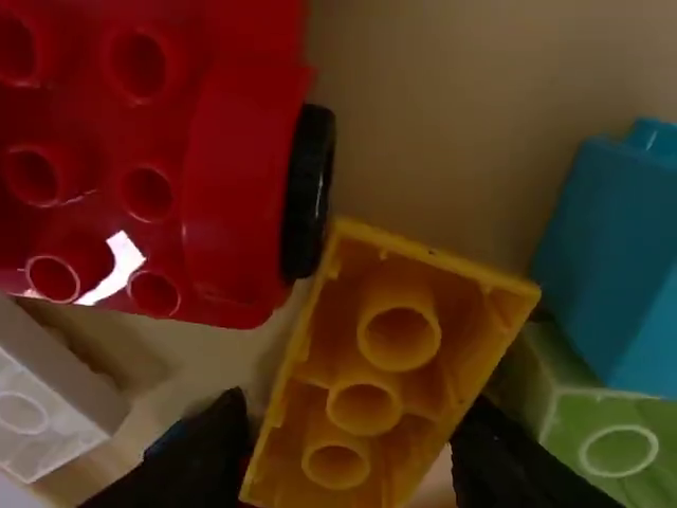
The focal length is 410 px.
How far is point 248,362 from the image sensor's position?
101 mm

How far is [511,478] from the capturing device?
6.0 centimetres

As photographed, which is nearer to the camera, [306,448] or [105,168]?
[105,168]

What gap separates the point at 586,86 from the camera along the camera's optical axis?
7.1cm

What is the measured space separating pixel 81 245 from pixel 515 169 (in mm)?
77

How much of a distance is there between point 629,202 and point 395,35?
46mm

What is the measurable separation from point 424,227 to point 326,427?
0.149 ft

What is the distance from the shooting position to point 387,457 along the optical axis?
0.09 m

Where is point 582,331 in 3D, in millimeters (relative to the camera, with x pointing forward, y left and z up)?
(66, -38, -12)

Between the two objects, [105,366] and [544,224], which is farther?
[105,366]

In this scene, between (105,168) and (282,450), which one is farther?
(282,450)

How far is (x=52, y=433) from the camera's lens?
0.10m

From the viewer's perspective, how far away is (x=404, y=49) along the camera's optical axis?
71 millimetres

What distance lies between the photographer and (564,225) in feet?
0.25

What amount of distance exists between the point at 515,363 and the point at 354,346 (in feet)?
0.10

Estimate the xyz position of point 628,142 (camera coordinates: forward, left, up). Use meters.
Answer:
(0.072, -0.050, 0.020)

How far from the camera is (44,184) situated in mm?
62
